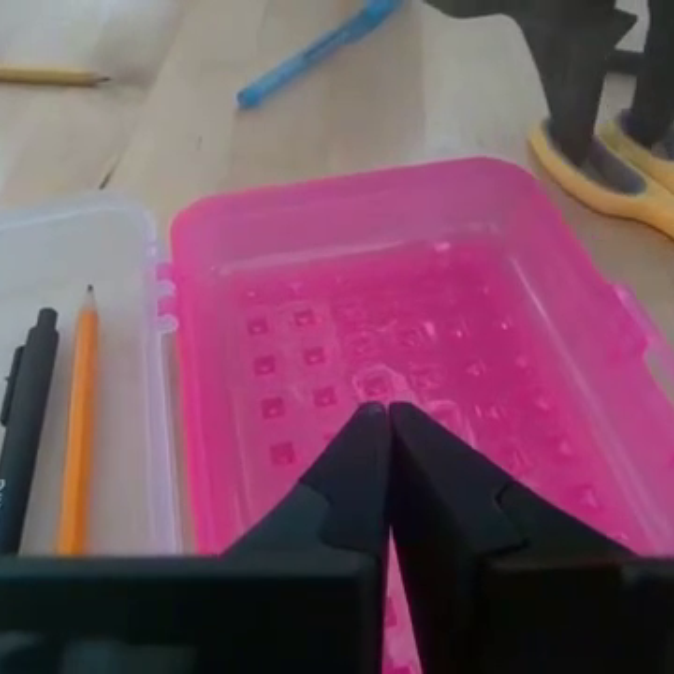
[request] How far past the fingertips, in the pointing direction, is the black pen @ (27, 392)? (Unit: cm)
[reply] 8 cm.
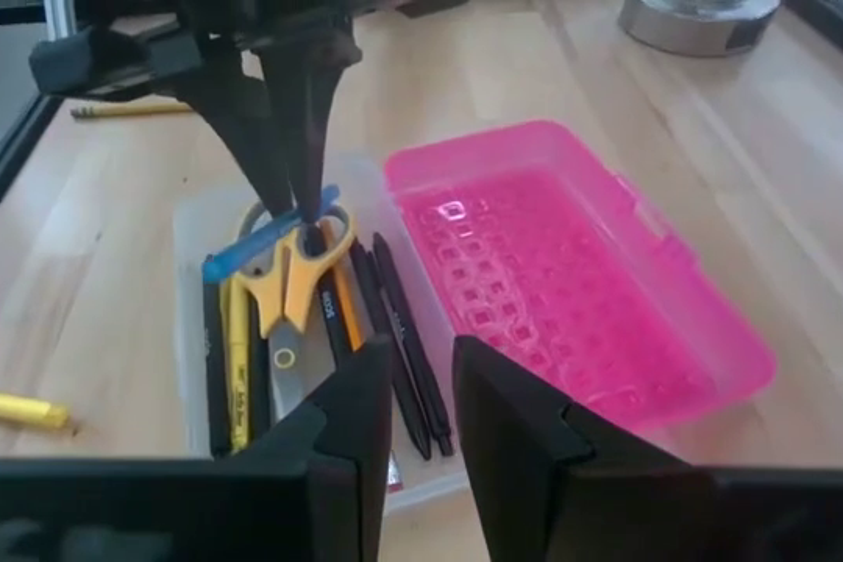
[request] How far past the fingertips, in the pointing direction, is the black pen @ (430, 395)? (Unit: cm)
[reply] 12 cm.
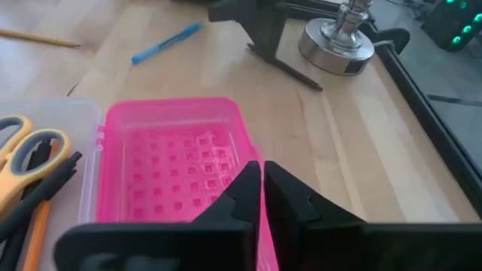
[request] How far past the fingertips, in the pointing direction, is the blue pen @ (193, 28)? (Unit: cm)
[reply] 34 cm.
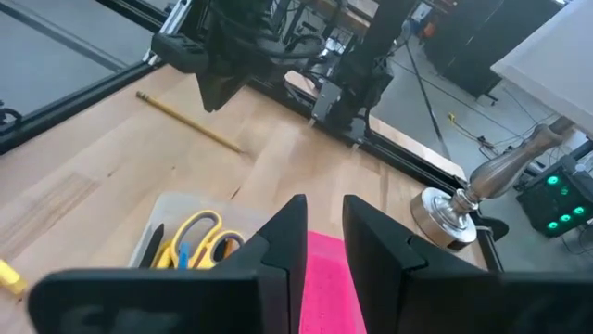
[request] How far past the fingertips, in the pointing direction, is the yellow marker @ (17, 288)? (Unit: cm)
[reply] 9 cm.
